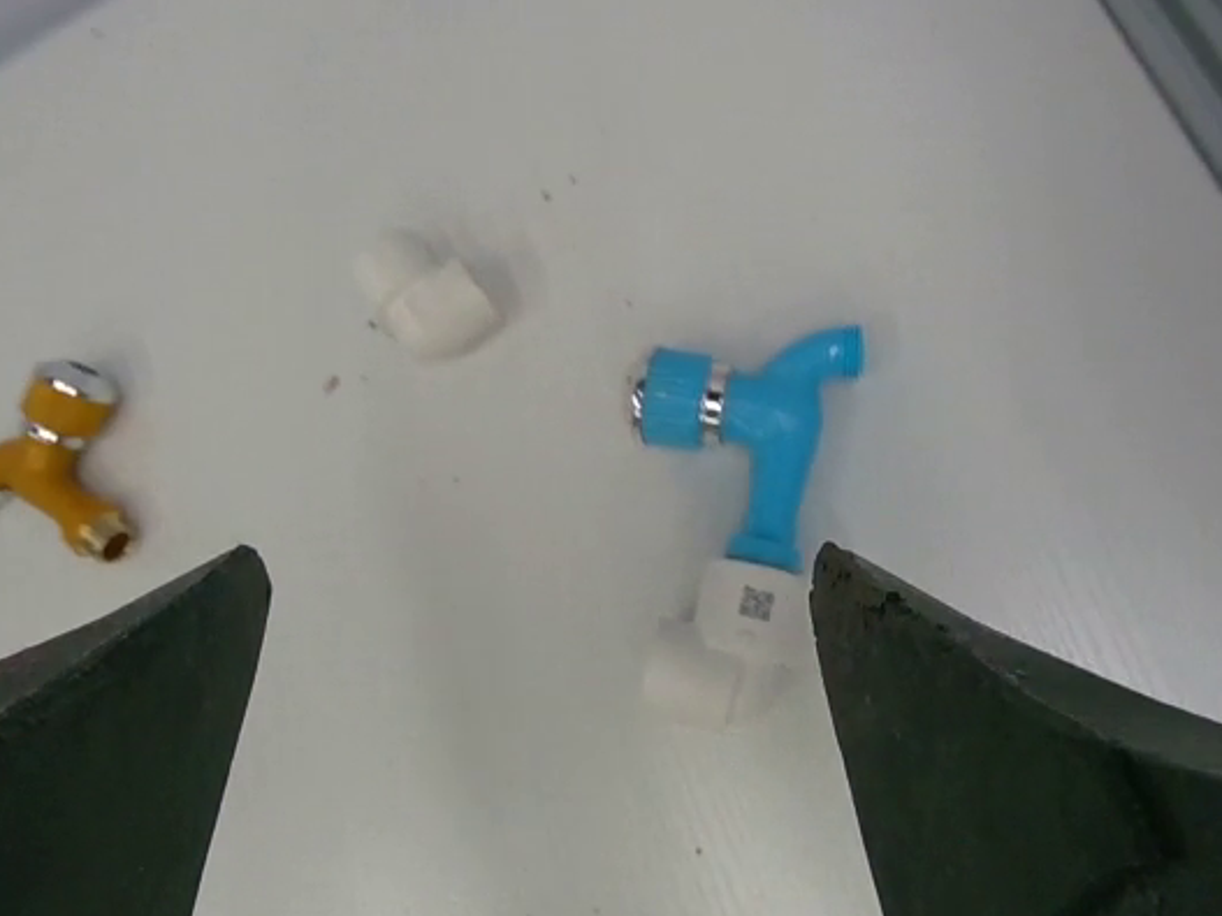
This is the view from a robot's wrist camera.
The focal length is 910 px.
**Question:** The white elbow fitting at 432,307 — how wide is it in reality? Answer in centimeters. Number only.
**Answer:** 5.7

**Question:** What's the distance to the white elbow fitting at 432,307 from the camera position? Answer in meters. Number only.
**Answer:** 0.381

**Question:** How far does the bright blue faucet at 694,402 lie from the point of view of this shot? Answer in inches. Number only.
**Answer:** 13.0

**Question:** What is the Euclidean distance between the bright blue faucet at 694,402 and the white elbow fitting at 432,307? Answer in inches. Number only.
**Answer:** 4.8

